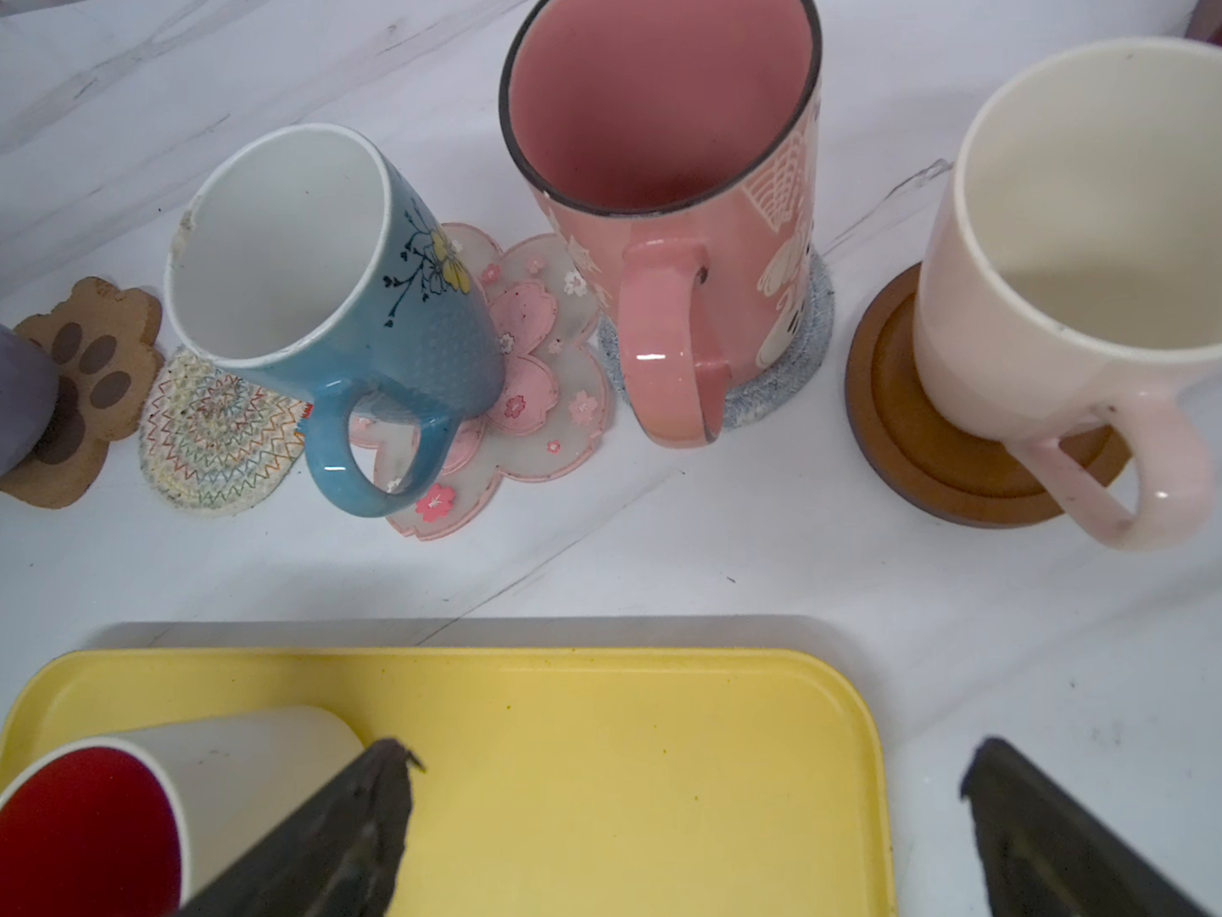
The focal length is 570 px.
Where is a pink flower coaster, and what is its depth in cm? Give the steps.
Location: (537, 434)
Edges: (491, 496), (542, 235)
Span in the image = sqrt((542 - 491)**2 + (496 - 235)**2) = 266 px
Actual span ~ 12.6 cm
Depth = focal length * actual span / span in the image = 570 * 12.6 / 266 = 27.0 cm
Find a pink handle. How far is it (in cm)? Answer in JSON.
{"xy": [672, 360], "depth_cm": 13.9}
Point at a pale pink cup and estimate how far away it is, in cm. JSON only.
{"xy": [1141, 236], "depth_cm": 17.4}
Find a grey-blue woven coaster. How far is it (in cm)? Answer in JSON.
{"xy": [768, 392], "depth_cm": 24.4}
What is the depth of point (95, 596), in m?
0.284
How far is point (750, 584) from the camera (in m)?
0.230
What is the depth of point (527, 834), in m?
0.218
